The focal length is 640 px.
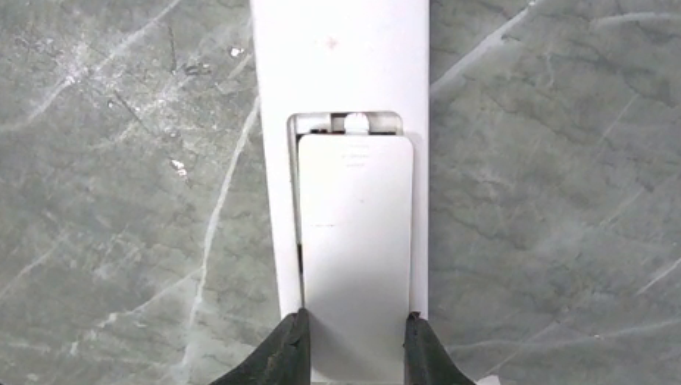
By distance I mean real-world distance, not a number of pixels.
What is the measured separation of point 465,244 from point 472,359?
0.116 ft

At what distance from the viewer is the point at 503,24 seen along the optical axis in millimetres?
145

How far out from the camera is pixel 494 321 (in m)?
0.170

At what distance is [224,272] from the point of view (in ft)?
0.566

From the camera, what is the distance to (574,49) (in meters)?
0.146

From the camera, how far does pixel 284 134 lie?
0.448 ft

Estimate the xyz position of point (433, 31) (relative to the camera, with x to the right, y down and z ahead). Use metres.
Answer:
(0.021, -0.036, 0.147)

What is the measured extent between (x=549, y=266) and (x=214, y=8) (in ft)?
0.341

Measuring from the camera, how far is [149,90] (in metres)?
0.158

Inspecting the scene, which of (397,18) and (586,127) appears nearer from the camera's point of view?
(397,18)

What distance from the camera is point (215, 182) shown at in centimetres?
16.4

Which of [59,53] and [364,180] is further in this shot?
[59,53]

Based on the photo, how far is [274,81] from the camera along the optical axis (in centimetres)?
13.3

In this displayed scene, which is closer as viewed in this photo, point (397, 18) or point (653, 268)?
point (397, 18)

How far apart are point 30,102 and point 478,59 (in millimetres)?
108

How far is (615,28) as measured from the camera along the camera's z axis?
14.3 cm

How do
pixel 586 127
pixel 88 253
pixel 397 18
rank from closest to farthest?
pixel 397 18
pixel 586 127
pixel 88 253

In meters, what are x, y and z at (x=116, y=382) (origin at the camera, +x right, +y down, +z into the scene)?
(-0.066, 0.056, 0.188)

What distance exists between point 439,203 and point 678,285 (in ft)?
0.224

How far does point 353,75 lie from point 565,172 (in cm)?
6.1

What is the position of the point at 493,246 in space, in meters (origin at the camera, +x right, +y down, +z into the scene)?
(0.040, 0.014, 0.163)

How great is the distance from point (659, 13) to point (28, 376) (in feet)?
0.639

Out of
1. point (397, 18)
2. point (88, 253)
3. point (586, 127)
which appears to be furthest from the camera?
point (88, 253)
